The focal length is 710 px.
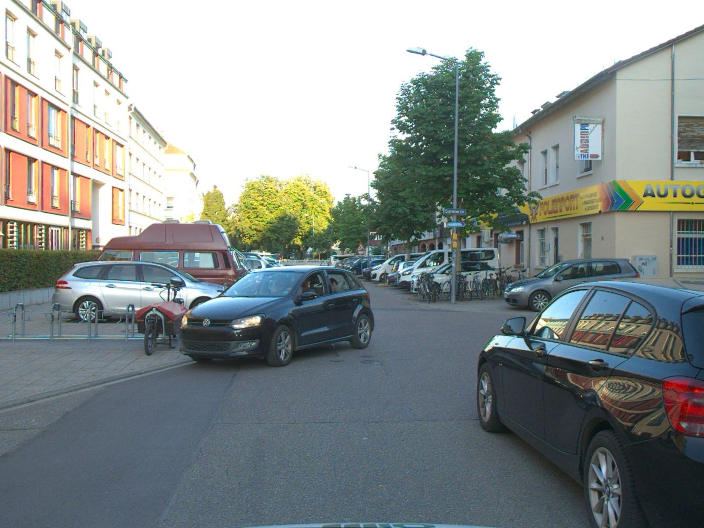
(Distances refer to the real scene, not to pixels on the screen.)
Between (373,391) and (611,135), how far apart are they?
20594 millimetres

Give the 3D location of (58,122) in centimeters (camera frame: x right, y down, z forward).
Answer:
(-1829, -837, 4395)

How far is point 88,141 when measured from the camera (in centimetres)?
4957

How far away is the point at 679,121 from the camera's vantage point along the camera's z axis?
25.7m

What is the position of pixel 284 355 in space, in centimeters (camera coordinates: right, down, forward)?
(-98, 127, 1032)

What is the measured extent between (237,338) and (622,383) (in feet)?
22.9

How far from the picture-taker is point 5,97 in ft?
117

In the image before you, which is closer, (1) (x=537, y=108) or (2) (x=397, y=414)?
(2) (x=397, y=414)

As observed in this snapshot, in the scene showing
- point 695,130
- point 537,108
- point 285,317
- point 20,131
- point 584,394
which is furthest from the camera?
point 20,131

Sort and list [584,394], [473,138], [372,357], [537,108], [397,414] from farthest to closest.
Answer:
[537,108] > [473,138] > [372,357] > [397,414] > [584,394]

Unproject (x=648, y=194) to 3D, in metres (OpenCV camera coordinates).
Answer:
(10.50, -2.35, 25.34)

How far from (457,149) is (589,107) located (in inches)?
246

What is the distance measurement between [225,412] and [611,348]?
4160 millimetres

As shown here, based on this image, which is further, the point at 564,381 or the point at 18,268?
the point at 18,268

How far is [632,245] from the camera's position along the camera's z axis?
25.5 meters

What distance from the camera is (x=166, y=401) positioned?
7.86 meters

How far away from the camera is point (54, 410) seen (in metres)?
7.63

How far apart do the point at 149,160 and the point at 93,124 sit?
20615 mm

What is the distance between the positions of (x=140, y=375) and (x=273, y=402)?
3190 mm

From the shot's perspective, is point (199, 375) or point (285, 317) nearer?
point (199, 375)

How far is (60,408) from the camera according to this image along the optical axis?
7.77m

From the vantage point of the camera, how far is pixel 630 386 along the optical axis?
3.86 meters

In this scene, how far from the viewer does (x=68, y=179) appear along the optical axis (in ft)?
148
